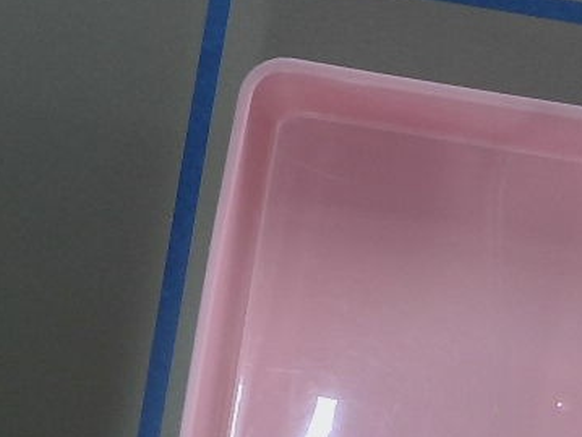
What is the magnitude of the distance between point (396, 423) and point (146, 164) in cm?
16.3

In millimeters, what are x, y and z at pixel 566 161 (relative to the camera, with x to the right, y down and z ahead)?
(123, -26, 332)

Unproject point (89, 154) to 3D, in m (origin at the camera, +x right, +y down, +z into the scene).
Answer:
(-0.091, -0.029, 0.340)

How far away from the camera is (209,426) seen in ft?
0.982

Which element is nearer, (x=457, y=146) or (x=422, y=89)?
(x=422, y=89)

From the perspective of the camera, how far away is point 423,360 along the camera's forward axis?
342 millimetres

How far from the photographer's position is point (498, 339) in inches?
13.42

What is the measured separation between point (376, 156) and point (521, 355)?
4.40 inches

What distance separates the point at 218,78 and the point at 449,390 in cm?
17.7

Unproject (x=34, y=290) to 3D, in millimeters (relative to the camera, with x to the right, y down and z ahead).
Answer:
(-116, 33, 345)

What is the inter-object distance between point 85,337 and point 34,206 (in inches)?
2.51

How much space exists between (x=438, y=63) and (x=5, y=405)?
251 mm

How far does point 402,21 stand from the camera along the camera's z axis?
13.18 inches

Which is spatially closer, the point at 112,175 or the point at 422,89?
the point at 422,89

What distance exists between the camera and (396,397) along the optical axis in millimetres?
343

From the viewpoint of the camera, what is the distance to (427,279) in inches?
13.36

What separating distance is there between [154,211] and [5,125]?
0.077m

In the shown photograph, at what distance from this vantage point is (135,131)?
33.9 cm

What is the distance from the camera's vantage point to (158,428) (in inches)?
13.74

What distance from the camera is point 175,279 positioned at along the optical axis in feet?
1.129
